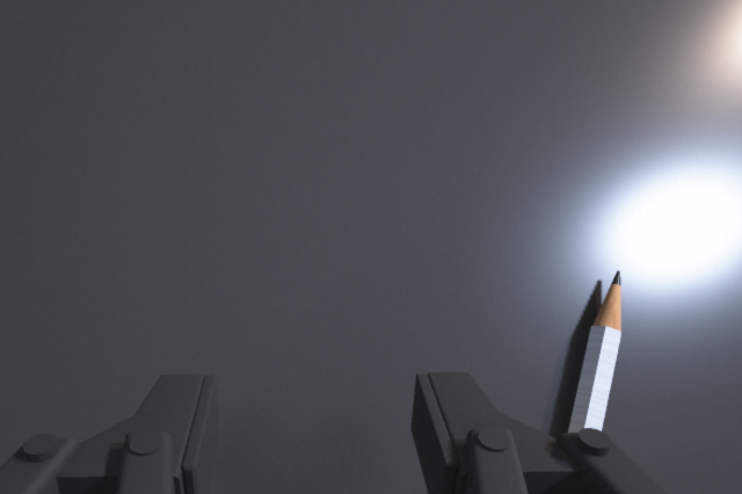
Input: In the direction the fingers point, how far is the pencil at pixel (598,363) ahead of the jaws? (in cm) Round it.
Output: The pencil at pixel (598,363) lies ahead of the gripper tips, along the gripper axis, by 8 cm.
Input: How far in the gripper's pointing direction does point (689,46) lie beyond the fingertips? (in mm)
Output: The remaining forward travel before the fingers are even with point (689,46) is 170 mm.
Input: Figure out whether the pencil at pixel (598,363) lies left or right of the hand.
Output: The side of the gripper that the pencil at pixel (598,363) is on is the right.
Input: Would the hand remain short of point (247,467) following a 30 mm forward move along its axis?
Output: Yes.
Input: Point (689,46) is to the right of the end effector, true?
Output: Yes.
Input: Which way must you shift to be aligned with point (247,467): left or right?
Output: To line up with point (247,467), the gripper must shift left.
